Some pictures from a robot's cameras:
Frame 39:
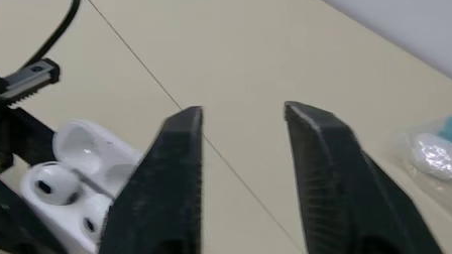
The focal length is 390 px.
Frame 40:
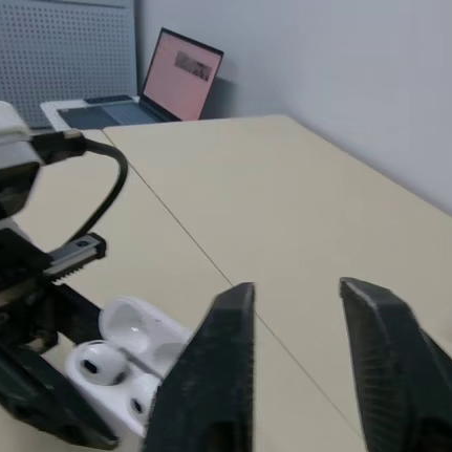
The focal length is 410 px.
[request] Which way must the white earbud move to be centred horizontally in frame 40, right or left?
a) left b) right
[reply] b
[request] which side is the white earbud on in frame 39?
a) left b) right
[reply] a
